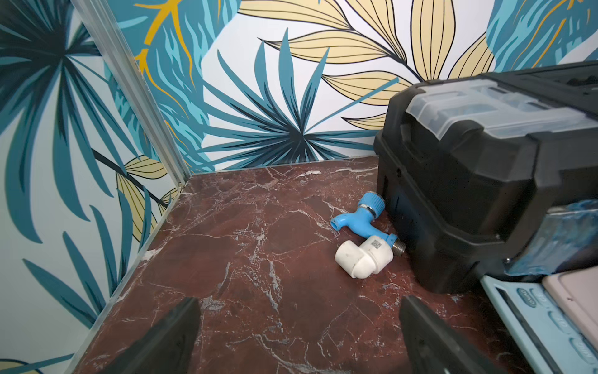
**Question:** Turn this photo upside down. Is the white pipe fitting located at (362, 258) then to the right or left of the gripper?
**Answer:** left

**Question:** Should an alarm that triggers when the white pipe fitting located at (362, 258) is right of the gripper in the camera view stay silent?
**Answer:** no

